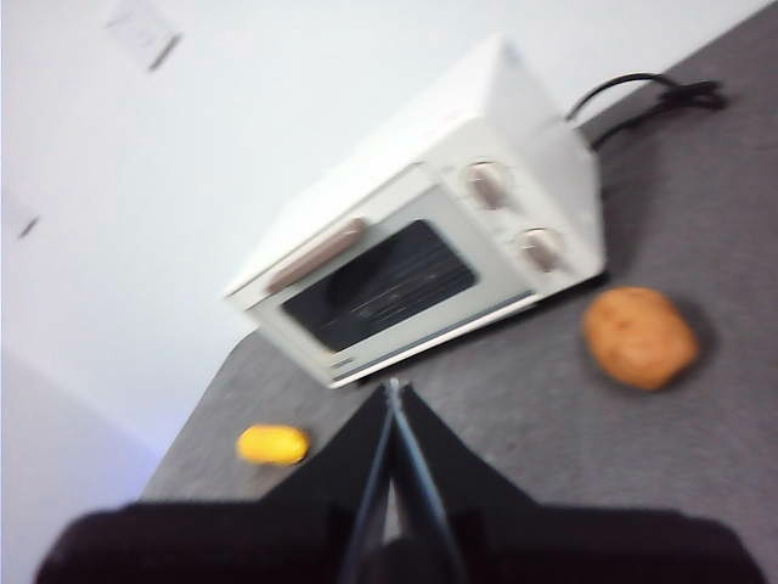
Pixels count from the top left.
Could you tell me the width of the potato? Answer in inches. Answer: approximately 3 inches
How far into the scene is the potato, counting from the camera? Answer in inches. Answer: approximately 14 inches
